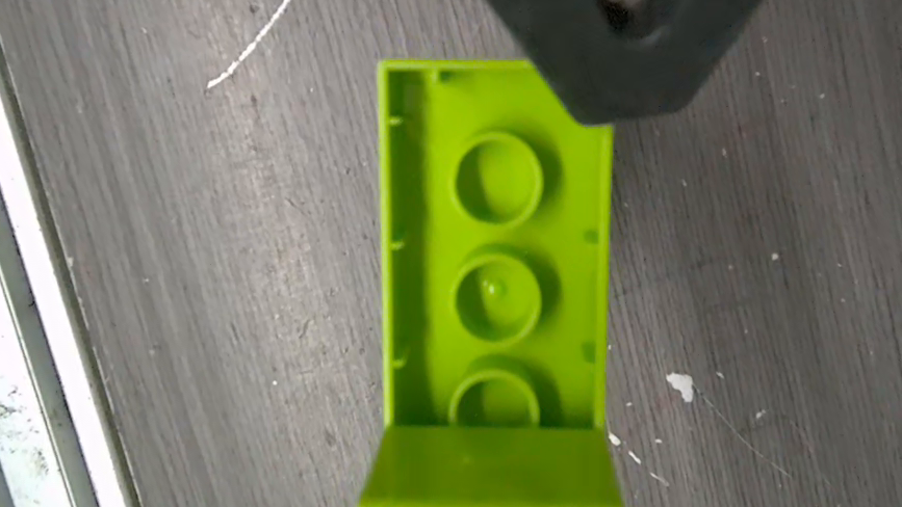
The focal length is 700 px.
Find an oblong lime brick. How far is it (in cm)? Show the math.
Position in the image: (491, 247)
Edges: (384, 409), (605, 417)
Span in pixels = sqrt((605 - 384)^2 + (417 - 409)^2) = 221 px
True span: about 3.2 cm
Distance from the camera = focal length * true span / span in pixels = 700 * 3.2 / 221 = 10.1 cm
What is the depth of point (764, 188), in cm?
22.1
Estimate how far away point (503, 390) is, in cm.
10.0
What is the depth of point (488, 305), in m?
0.099
